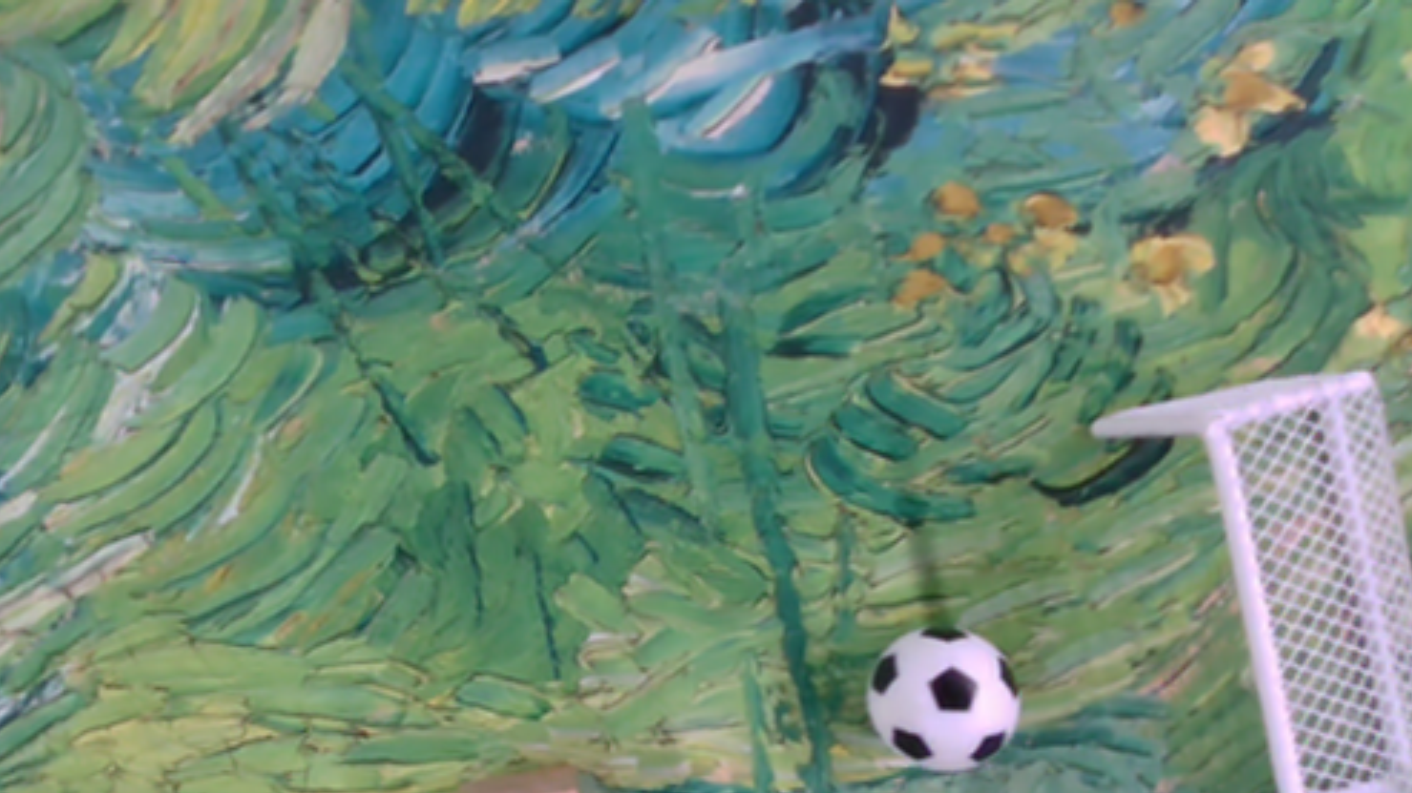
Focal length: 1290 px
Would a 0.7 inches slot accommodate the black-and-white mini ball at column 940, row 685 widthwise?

no

